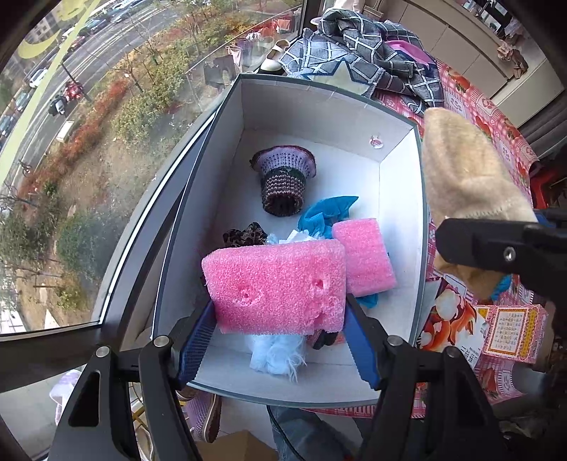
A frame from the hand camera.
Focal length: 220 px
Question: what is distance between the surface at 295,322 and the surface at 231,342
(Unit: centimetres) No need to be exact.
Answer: around 15 centimetres

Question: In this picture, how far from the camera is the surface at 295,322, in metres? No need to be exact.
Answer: around 0.10 metres

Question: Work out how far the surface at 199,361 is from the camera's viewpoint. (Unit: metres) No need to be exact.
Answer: around 0.08 metres

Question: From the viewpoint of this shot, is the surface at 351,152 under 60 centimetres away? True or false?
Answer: true

